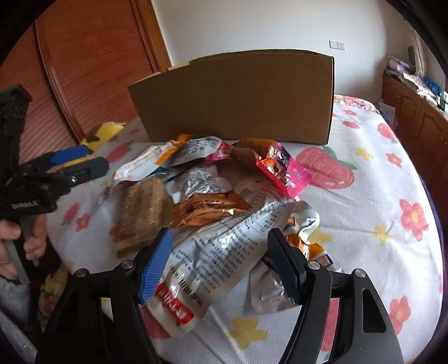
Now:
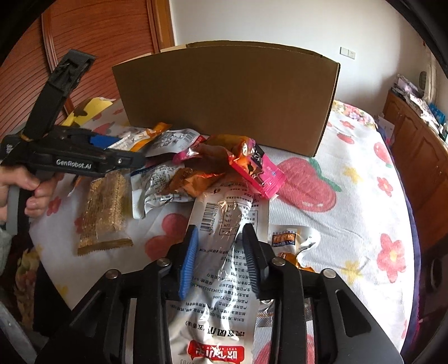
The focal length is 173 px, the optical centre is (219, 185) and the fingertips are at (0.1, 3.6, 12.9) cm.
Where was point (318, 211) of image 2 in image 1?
[341, 187]
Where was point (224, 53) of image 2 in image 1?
[231, 63]
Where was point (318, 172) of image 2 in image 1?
[333, 156]
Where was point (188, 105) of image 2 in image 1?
[208, 115]
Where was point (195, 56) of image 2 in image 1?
[203, 70]
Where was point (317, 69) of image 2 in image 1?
[315, 65]
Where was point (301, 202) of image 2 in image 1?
[324, 182]
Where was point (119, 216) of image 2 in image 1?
[159, 215]
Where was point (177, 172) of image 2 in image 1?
[211, 171]
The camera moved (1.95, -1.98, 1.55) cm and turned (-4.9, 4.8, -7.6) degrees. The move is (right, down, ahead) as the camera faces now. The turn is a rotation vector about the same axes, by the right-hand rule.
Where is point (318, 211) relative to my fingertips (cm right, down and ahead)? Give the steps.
In image 1: (341, 187)
Lens distortion: significant, but it mostly cancels in the depth
Without the rotation = (341, 187) rotated by (4.9, -4.8, 7.6) degrees = (320, 187)
Shift in y = 187 - 211 = -24 px
Pixels from centre = 187 - 185 = 2 px
Depth = (focal length * move down - pixels from centre * move ahead) / shift = (173 * (-1.98) - 2 * 1.55) / (-24) = (-342.54 - 3.1) / (-24) = -345.64 / (-24) = 14.4 cm
Right of the camera: about 9.5 cm
Down from the camera: about 2.5 cm
Offset = (right, down, depth) - fingertips = (9.5, 2.5, 14.4) - (0.1, 3.6, 12.9) = (9.4, -1.1, 1.5) cm
Between the fingers? no
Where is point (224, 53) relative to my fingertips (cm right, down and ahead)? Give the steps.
In image 1: (231, 63)
Lens distortion: too large to triangulate
Estimated depth: about 13.5 cm
Right of the camera: about 0.5 cm
Down from the camera: about -13.2 cm
Offset = (right, down, depth) - fingertips = (0.5, -13.2, 13.5) - (0.1, 3.6, 12.9) = (0.4, -16.8, 0.6) cm
Between the fingers? no
